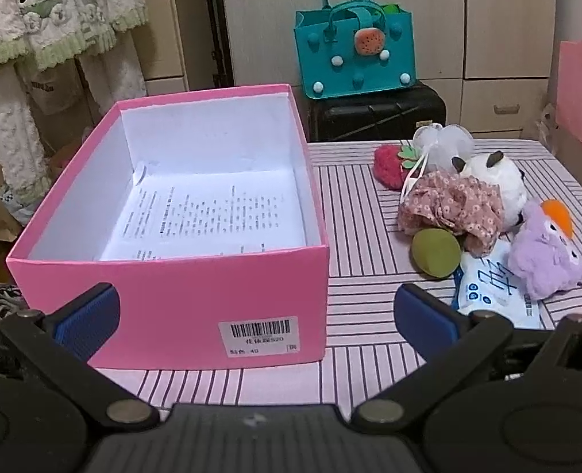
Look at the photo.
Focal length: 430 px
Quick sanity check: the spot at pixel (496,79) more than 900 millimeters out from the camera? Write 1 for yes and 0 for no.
1

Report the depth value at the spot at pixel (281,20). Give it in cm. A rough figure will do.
Estimated at 106 centimeters.

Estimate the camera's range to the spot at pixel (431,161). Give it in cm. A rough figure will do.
Close to 45 centimeters.

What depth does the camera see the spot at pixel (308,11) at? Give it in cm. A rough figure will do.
It's about 101 centimeters away.

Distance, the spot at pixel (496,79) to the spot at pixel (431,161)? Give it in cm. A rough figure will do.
Roughly 98 centimeters in a straight line.

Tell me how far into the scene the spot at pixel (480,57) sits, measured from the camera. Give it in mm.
About 1145 millimeters from the camera.

